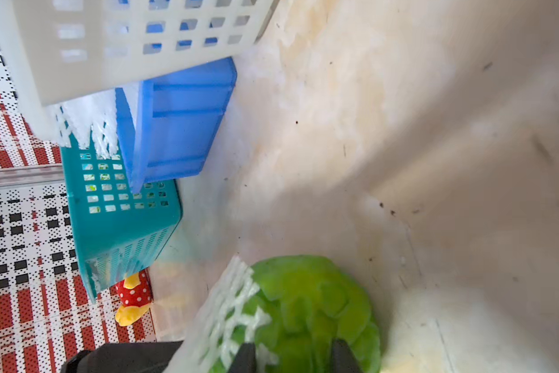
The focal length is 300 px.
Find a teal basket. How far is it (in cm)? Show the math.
Position in the image: (123, 224)
Endpoints: (71, 219), (179, 201)
Apparent size = √((179 − 71)² + (219 − 201)²) = 109 px
True size ≈ 10.7 cm
Distance = focal length × true size / apparent size = 300 × 10.7 / 109 = 29.4 cm
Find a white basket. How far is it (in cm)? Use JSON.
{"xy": [111, 8], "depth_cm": 10.7}
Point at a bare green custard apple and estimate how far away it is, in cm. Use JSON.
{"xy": [314, 301], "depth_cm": 10.9}
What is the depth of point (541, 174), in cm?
7.6
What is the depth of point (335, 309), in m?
0.11
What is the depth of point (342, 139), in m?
0.13
